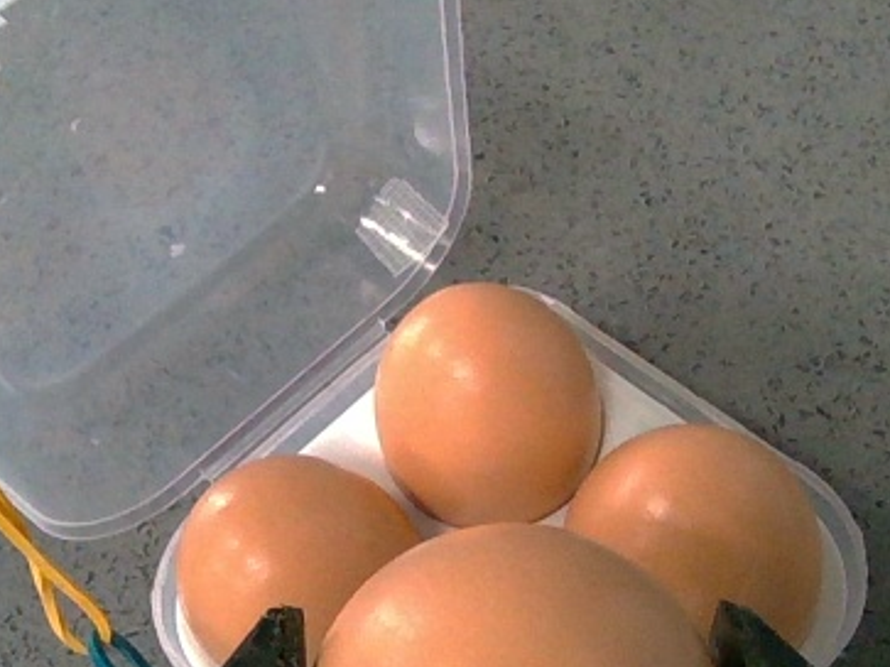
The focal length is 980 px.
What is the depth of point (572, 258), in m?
0.258
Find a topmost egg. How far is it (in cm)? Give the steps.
Position in the image: (489, 398)
Opposite edges: (376, 410), (598, 395)
Size in the image = sqrt((598 - 376)^2 + (410 - 395)^2) = 223 px
True size ≈ 4.1 cm
Depth = focal length * true size / size in the image = 980 * 4.1 / 223 = 18.0 cm
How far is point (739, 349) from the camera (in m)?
0.235
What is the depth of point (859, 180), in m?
0.255
